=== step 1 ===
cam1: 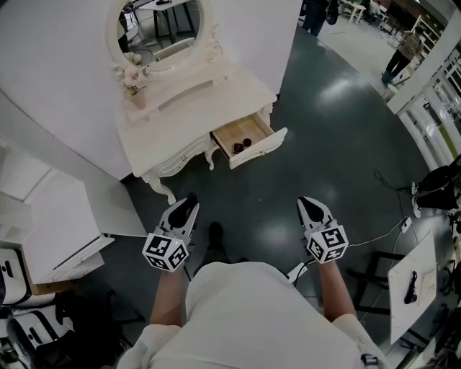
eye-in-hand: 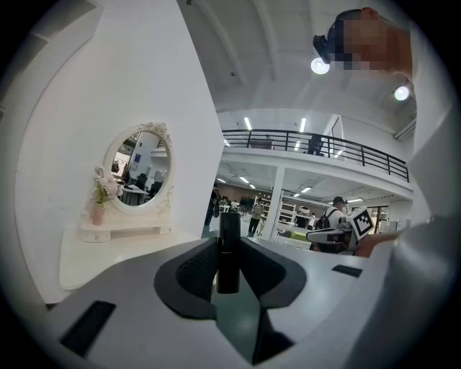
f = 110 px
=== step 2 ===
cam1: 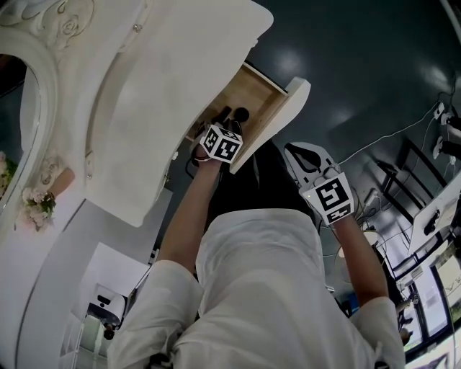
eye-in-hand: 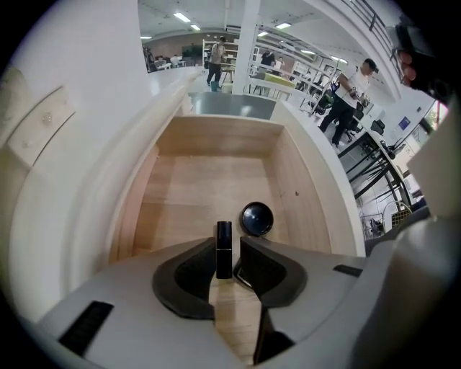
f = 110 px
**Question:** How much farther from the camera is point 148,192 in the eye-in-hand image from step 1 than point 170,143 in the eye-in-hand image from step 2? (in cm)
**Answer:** 58.1 centimetres

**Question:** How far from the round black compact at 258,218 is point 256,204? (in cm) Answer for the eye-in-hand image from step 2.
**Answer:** Approx. 1.9 centimetres

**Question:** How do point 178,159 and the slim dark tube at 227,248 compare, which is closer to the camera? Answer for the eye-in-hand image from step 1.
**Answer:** The slim dark tube at 227,248

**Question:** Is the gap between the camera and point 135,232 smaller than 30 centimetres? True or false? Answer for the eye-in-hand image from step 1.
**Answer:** False

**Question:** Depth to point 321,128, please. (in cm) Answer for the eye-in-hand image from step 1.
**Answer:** Approx. 353.4 centimetres

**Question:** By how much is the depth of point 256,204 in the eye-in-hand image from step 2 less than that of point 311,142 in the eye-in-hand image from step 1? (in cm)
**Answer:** 282.7 centimetres

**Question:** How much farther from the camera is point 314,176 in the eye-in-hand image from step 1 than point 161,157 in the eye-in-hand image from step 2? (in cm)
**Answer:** 269.1 centimetres

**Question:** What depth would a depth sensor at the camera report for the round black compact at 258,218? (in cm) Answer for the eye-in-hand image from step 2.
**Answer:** Approx. 14.2 centimetres

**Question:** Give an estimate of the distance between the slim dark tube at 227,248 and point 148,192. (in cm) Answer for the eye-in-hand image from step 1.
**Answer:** Approx. 92.2 centimetres

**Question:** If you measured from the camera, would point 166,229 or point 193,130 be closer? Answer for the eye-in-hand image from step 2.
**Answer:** Point 166,229

